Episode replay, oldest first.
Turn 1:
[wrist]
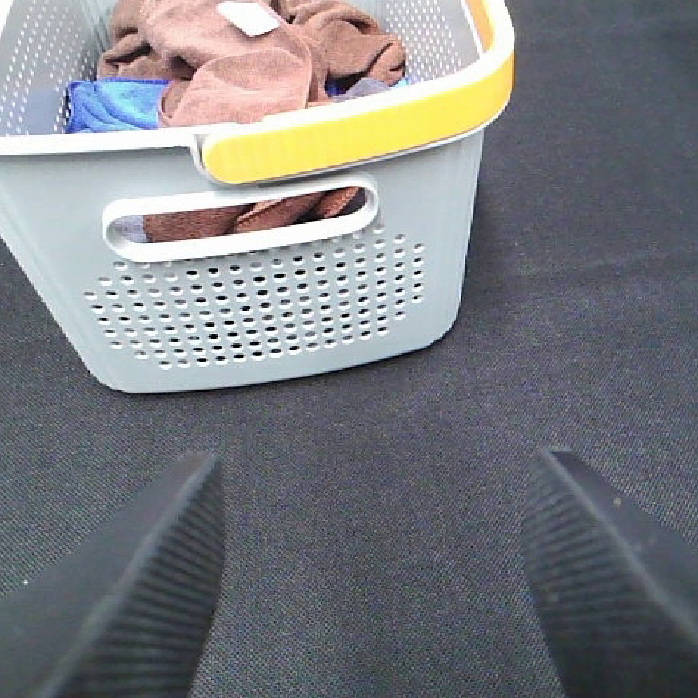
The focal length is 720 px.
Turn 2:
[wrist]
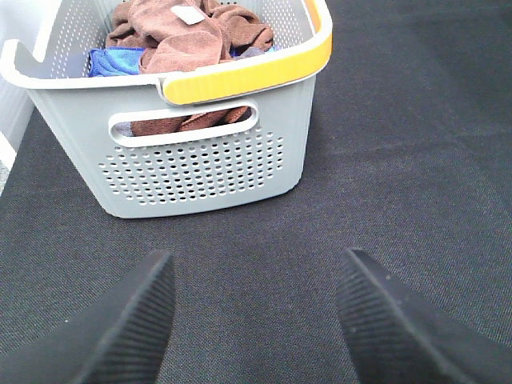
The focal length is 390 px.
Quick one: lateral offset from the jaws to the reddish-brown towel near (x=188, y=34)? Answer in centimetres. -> Left: 7.4 cm.
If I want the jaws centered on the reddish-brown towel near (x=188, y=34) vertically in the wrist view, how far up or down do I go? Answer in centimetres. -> Up: 6.1 cm.
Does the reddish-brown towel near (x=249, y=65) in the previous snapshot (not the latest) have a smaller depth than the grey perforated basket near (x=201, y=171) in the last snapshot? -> Nope.
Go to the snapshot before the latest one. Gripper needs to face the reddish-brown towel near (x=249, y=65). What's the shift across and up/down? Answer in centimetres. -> Left: 7.3 cm and up: 5.4 cm.
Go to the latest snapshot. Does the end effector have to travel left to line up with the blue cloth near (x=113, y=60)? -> Yep.
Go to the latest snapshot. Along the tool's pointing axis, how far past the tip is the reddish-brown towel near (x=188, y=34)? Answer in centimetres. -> 40.4 cm.
